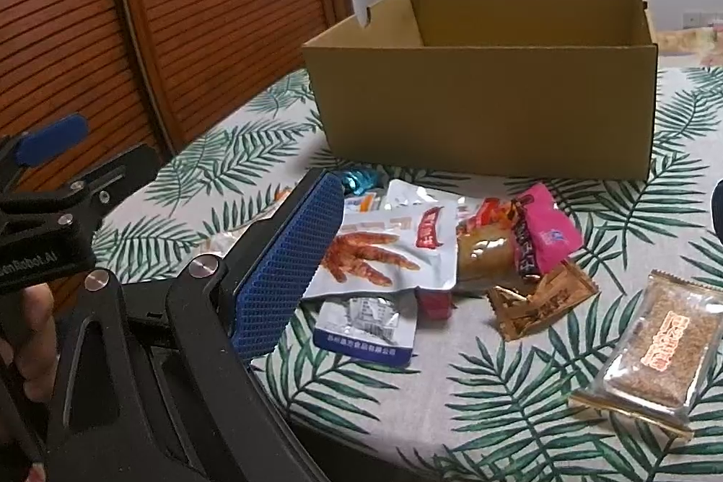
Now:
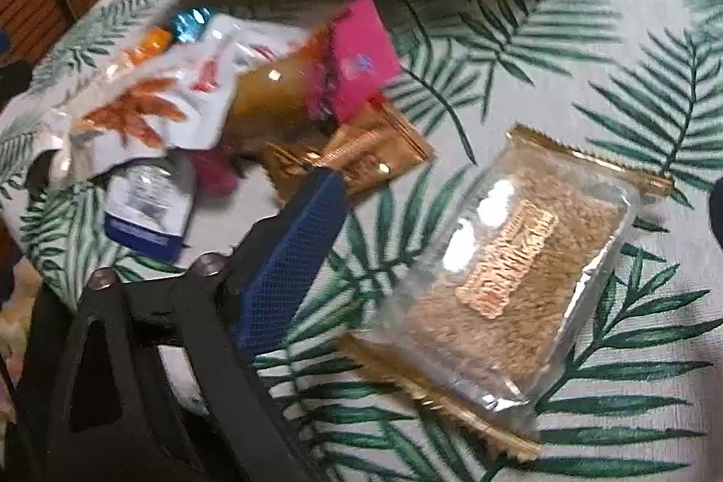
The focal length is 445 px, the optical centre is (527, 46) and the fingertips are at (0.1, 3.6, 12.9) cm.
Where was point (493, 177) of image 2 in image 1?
[646, 302]
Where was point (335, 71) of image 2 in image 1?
[530, 238]
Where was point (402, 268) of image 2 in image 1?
[591, 357]
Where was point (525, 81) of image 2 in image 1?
[648, 242]
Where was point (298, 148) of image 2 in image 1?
[510, 288]
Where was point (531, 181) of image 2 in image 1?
[670, 301]
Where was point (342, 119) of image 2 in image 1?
[544, 271]
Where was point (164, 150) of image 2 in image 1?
[396, 288]
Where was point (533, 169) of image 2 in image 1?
[670, 295]
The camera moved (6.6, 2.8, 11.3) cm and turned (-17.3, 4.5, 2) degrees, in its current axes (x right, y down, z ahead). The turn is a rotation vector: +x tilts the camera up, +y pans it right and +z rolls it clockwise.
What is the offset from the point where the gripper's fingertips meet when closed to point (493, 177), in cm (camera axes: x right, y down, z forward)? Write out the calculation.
Match in image 1: (646, 302)
Lens distortion: too large to triangulate
Depth by eye: about 14.3 cm
Right of the camera: about -1.1 cm
Down from the camera: about 4.4 cm
Offset = (right, down, depth) - fingertips = (-1.1, 4.4, 14.3) - (0.1, 3.6, 12.9) = (-1.2, 0.8, 1.4) cm
Would the fingertips close on that exact spot? maybe
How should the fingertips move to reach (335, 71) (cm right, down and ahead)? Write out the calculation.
Match in image 1: (530, 238)
Lens distortion: too large to triangulate
Depth by eye: about 17.6 cm
Right of the camera: about -8.1 cm
Down from the camera: about 1.0 cm
Offset = (right, down, depth) - fingertips = (-8.1, 1.0, 17.6) - (0.1, 3.6, 12.9) = (-8.2, -2.6, 4.7) cm
Would the fingertips close on that exact spot? no
